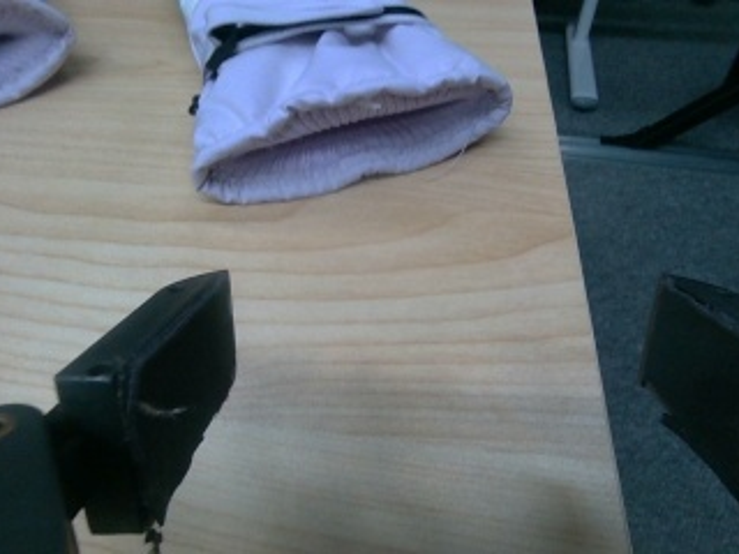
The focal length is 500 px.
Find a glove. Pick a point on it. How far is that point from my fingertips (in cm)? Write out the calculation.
Where the fingertips would meet: pixel (426, 305), depth ≈ 11.2 cm
Glove: pixel (345, 98), depth ≈ 16.4 cm
Ahead = object depth - fingertip depth = 16.4 - 11.2 = 5.2 cm
Right of the fingertips ≈ -2.3 cm
Down from the fingertips ≈ -6.5 cm
Total distance = sqrt(ahead^2 + right^2 + down^2) = sqrt(5.2^2 + (-2.3)^2 + (-6.5)^2) = 8.6 cm
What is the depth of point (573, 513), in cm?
11.2
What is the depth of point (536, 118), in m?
0.219
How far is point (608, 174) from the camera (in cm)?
116.0
